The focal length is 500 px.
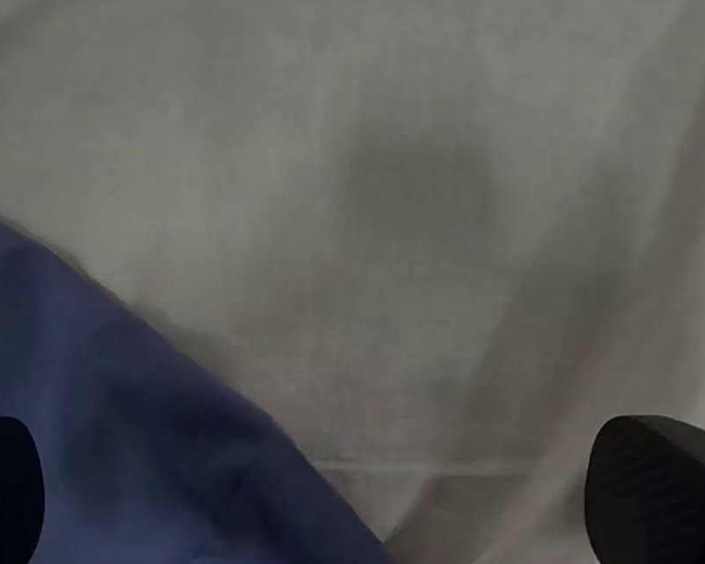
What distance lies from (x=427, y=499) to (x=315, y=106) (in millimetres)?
117

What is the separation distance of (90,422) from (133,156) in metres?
0.080

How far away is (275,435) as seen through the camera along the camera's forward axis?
115 millimetres

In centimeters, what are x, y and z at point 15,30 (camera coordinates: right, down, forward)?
(-14.4, -10.2, 15.8)

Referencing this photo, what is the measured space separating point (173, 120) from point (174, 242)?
0.043 m

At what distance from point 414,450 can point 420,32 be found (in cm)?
13.7

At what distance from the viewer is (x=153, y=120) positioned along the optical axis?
0.145 metres

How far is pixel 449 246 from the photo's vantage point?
13.3 cm

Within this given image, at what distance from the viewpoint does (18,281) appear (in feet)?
0.401

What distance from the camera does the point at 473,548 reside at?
4.23 inches

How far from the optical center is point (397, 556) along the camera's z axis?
10.6 centimetres

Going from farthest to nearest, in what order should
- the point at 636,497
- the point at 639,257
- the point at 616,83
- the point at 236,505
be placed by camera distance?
the point at 616,83, the point at 639,257, the point at 236,505, the point at 636,497

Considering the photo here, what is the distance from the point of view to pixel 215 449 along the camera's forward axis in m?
0.112

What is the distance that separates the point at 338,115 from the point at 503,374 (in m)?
0.090

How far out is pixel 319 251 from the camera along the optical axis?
13.2 cm

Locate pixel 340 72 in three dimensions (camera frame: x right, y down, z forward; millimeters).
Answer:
(-3, -69, 153)

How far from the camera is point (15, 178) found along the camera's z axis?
135 millimetres

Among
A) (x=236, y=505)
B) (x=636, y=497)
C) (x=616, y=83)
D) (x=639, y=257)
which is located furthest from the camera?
(x=616, y=83)

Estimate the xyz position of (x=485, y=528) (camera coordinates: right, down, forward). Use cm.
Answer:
(3.2, 6.0, 10.9)

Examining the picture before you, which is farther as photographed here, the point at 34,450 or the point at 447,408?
the point at 447,408

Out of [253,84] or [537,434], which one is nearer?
[537,434]

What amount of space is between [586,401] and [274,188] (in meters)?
0.103

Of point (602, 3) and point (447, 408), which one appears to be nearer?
point (447, 408)
